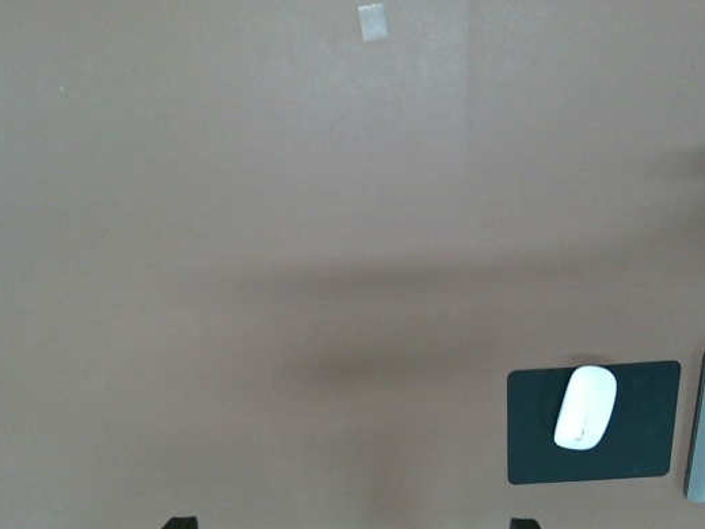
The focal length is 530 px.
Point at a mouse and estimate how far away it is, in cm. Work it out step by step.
Pixel: (590, 394)
Endpoints: (563, 402), (610, 415)
Size in pixels = sqrt((610 - 563)^2 + (415 - 402)^2) = 49 px
True size ≈ 6.1 cm
Distance = focal length * true size / size in pixels = 530 * 6.1 / 49 = 66.0 cm
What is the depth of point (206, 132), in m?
0.548
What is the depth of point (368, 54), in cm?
51.9
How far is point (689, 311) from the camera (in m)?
0.602
